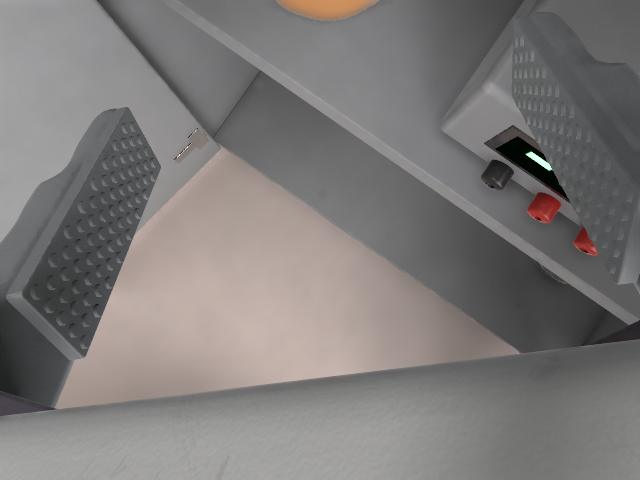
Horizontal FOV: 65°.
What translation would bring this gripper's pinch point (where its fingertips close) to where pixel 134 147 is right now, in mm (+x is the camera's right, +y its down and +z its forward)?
(-52, 13, 1)

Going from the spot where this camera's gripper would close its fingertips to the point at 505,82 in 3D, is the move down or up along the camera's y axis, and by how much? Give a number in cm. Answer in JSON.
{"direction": "up", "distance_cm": 3.1}

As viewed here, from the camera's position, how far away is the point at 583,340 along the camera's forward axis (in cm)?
68.2

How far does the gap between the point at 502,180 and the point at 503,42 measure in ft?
0.244

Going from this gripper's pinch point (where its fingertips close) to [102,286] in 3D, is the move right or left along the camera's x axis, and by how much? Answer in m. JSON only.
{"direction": "left", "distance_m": 0.049}

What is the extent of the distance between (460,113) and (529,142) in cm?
3.9

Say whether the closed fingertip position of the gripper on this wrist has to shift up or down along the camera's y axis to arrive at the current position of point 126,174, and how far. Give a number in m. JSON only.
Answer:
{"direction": "down", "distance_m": 0.021}

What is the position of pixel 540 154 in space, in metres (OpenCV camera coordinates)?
(0.107, -0.042, 0.245)

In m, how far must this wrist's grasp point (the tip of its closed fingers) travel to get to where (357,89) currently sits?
0.182

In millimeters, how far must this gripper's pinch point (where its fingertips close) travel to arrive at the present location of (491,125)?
142

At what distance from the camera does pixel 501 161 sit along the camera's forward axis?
0.285m

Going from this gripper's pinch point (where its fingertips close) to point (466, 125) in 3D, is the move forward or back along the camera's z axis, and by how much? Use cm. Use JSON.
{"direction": "forward", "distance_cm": 13.0}

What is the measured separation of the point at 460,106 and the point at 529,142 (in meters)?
0.040

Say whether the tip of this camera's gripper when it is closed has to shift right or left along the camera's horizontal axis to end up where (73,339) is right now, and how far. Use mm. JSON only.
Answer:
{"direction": "left", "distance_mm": 50}

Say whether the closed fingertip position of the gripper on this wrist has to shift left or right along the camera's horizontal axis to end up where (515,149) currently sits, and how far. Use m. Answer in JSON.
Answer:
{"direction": "right", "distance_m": 0.101}

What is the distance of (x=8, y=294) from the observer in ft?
0.305

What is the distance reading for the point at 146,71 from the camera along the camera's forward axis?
377 mm

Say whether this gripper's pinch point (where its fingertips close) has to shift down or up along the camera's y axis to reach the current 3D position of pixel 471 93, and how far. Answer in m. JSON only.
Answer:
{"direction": "up", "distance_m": 0.031}

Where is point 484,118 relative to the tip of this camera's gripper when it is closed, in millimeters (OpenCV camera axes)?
(82, -22, 109)

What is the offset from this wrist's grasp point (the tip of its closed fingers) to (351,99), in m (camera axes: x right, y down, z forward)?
(0.020, -0.049, 0.172)
